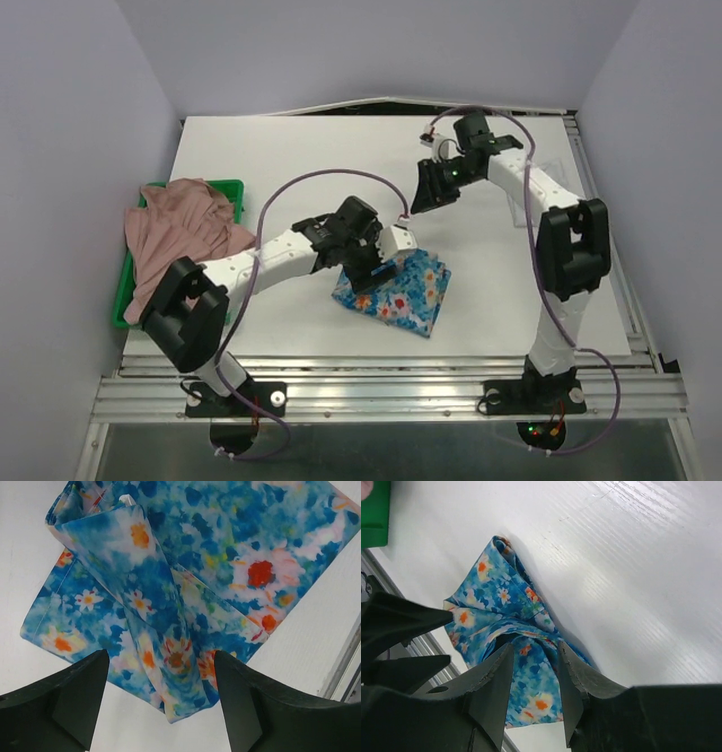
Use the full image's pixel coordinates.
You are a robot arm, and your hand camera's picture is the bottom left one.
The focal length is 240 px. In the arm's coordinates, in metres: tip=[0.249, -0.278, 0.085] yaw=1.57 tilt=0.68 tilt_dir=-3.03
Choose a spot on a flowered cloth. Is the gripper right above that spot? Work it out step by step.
Flowered cloth: at (156, 602)
Spot straight below the gripper: (162, 649)
Offset right in the picture ~ -0.001 m
Offset up in the picture ~ 0.034 m
Picture right, in the arm's axes = (cos(yaw), sin(yaw)) = (cos(1.57), sin(1.57)) = (0.001, 1.000)
Picture up, in the arm's axes = (-sin(yaw), cos(yaw)) = (-1.000, 0.001)
Move = offset right * picture right + offset up * picture up = -0.001 * (0.001, 1.000) + 0.034 * (-1.000, 0.001) = (-0.034, -0.001) m
Goal = tip + move = (0.249, -0.278) + (-0.034, -0.001) = (0.215, -0.279) m
Length of the move = sqrt((-0.034)**2 + (-0.001)**2) = 0.034 m
Lined up (within 0.02 m)? 0.034 >= 0.02, so no
